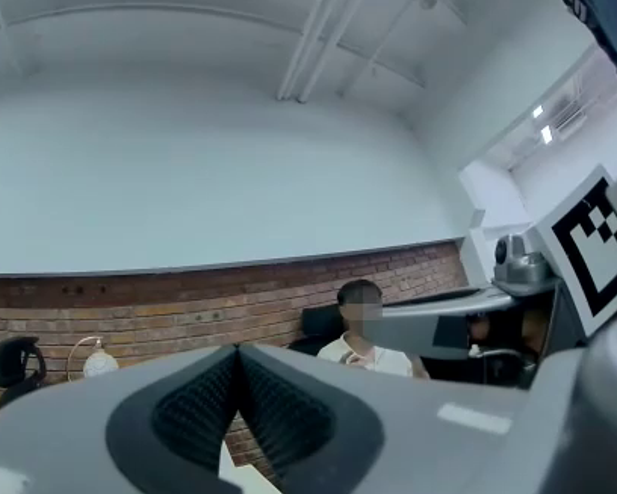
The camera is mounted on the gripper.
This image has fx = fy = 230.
distance camera to the spot at pixel (201, 207) = 102.1 centimeters
how much farther the spot at pixel (312, 296) is than the spot at pixel (35, 313) = 79.3 centimeters
direct distance the spot at pixel (218, 121)–the spot at pixel (204, 236) = 84.4 centimeters
range delta the spot at pixel (218, 121) minus the spot at pixel (235, 233) = 21.5 centimeters
the spot at pixel (156, 228) camera distance = 86.7 centimeters
depth to the spot at pixel (204, 236) = 98.1 centimeters
d(the spot at pixel (235, 233), the spot at pixel (201, 207)) = 21.3 centimeters
